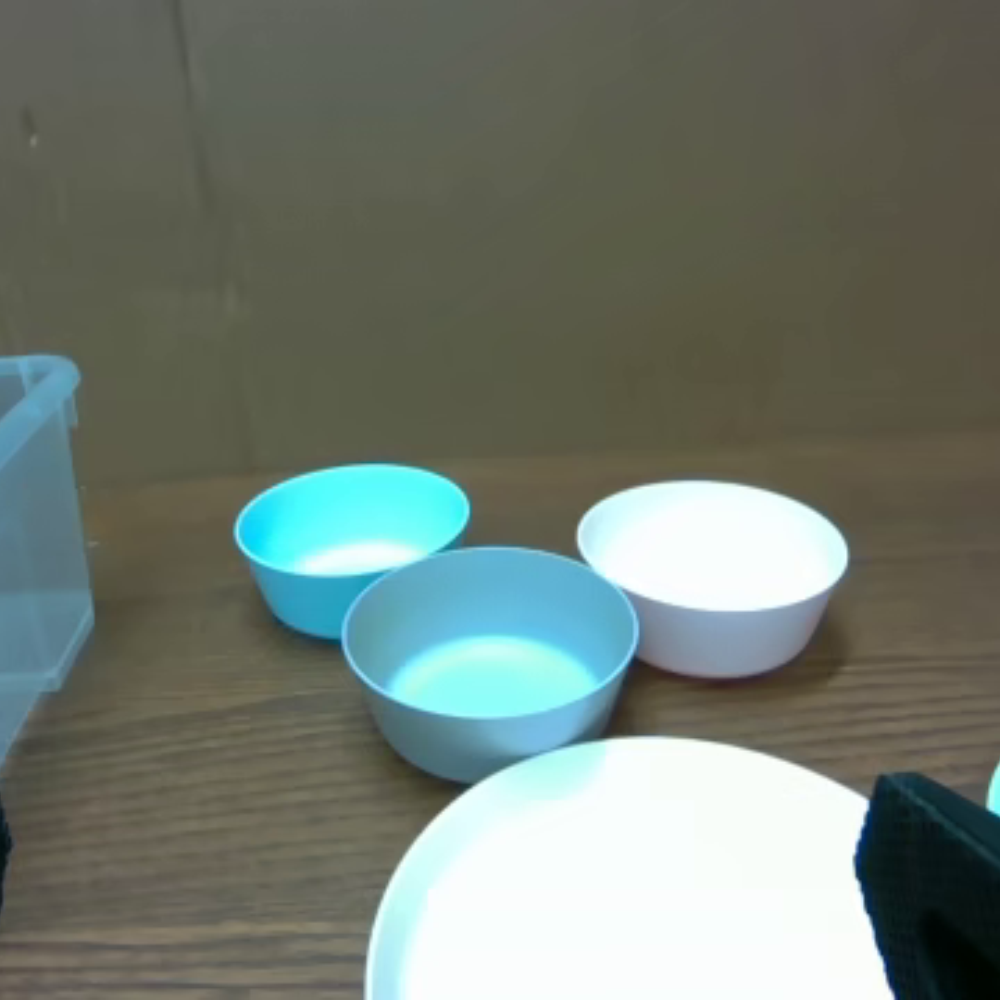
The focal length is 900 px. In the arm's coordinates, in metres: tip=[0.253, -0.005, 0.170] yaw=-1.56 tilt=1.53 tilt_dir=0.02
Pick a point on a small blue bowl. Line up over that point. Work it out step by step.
Small blue bowl: at (351, 518)
Where the gripper would land: below the image
Error right in the image ≈ -0.054 m
Error up in the image ≈ 0.386 m
Image right, in the arm's axes = (cos(yaw), sin(yaw)) = (cos(-1.56), sin(-1.56)) = (0.011, -1.000)
Image up, in the arm's axes = (-sin(yaw), cos(yaw)) = (1.000, 0.011)
Move = error right · image right + error up · image up = -0.054 · (0.011, -1.000) + 0.386 · (1.000, 0.011) = (0.385, 0.058) m
Goal = tip + move = (0.253, -0.005) + (0.385, 0.058) = (0.638, 0.053) m
Distance to move = √(0.385² + 0.058²) = 0.389 m
Lined up before the move (within 0.02 m)? 0.389 ≥ 0.02, so no
